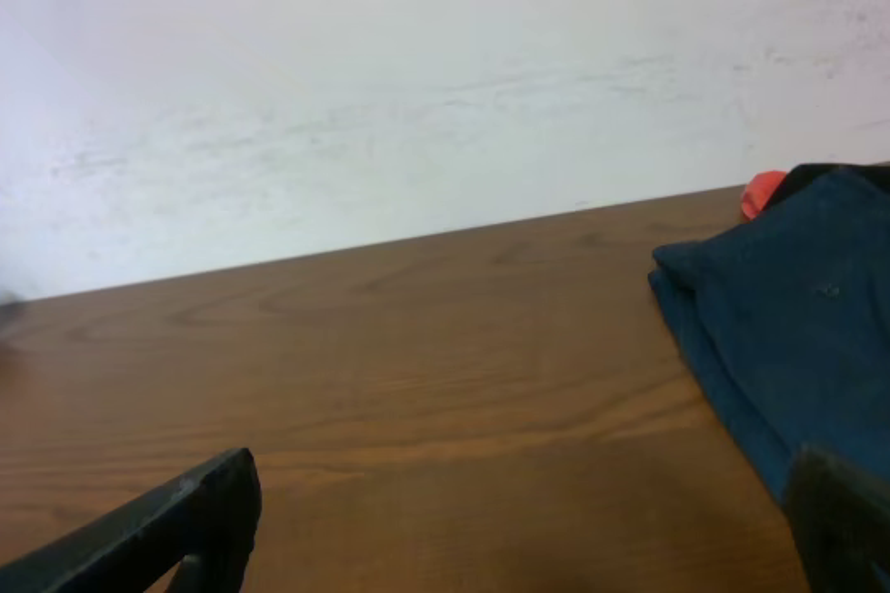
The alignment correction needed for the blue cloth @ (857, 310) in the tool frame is 24cm right and 10cm down.
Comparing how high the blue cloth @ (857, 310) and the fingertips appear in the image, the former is higher.
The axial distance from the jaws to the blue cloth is 27cm.
